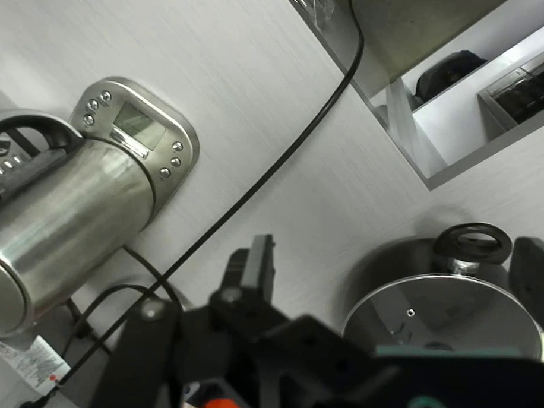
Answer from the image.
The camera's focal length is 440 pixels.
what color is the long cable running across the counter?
the cable is black.

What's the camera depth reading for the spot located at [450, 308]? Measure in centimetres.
approx. 59 cm

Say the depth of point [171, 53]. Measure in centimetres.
approx. 57 cm

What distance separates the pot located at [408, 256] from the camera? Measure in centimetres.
approx. 56 cm

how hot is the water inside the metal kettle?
i can't tell the water's temperature, or whether there's any in there, from this photo.

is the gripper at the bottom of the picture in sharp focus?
no, the gripper looks blurry.

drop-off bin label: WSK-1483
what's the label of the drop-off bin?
WSK-1483

